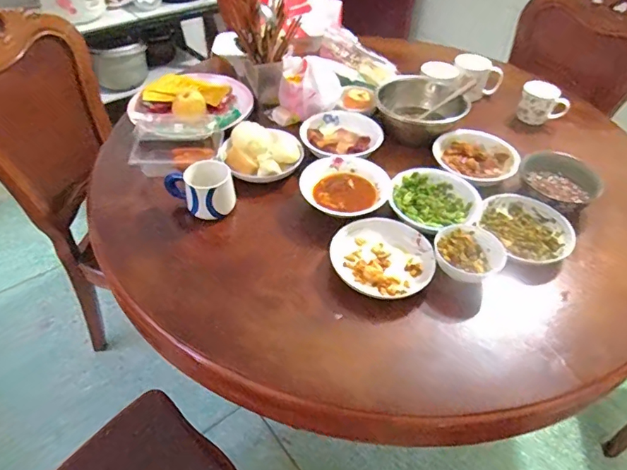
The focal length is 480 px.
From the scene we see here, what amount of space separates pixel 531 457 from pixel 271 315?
1135mm

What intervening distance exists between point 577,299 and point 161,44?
2.26 m

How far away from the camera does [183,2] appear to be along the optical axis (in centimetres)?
230.8

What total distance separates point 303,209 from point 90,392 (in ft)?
3.27

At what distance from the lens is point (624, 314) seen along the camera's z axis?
2.649ft

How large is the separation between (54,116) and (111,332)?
695mm

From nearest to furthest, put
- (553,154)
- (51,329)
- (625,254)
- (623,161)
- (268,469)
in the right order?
(625,254) < (553,154) < (623,161) < (268,469) < (51,329)

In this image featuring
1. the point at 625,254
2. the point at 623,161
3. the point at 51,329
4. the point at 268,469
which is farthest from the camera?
the point at 51,329

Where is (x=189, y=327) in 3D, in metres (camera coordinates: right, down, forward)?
(-0.205, 0.152, 0.793)

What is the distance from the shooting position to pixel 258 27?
1158 mm

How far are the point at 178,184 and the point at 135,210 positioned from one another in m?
0.11

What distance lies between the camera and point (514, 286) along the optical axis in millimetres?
854

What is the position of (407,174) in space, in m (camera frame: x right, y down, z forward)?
(0.191, -0.124, 0.981)

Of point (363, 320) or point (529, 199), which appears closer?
point (363, 320)

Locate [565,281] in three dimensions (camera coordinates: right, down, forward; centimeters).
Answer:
(45.5, 8.4, 86.6)

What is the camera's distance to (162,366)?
1488 millimetres

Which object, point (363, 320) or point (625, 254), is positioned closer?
point (363, 320)

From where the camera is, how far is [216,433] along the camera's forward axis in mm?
1395

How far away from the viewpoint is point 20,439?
1.35m

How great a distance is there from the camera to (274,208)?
942mm

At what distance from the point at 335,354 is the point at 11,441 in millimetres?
1134

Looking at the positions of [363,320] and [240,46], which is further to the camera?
[240,46]

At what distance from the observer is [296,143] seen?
1.06 m
